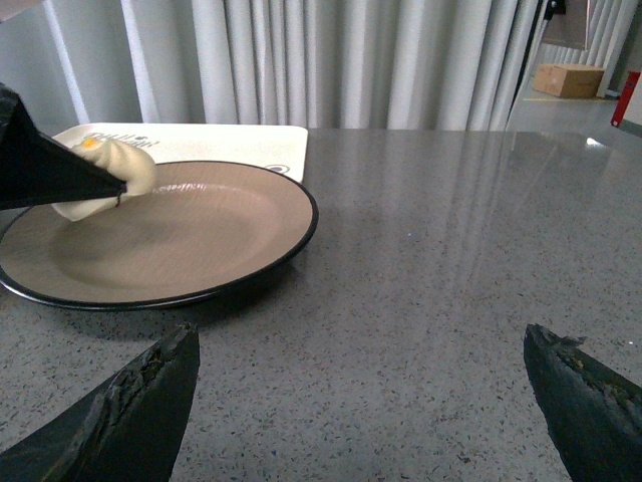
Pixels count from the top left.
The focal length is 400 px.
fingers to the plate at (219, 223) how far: Distance from the fingertips to the plate at (219, 223): 268 mm.
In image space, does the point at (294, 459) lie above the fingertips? No.
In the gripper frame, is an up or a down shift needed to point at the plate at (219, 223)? In the gripper frame, the vertical direction toward the plate at (219, 223) is down.
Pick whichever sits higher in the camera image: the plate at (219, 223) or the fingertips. In the camera image, the plate at (219, 223) appears higher than the fingertips.
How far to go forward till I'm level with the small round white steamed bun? The approach depth from the fingertips to the small round white steamed bun is about 195 mm.
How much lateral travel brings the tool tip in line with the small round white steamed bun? Lining my fingers up with the small round white steamed bun takes a sideways move of 145 mm to the left.
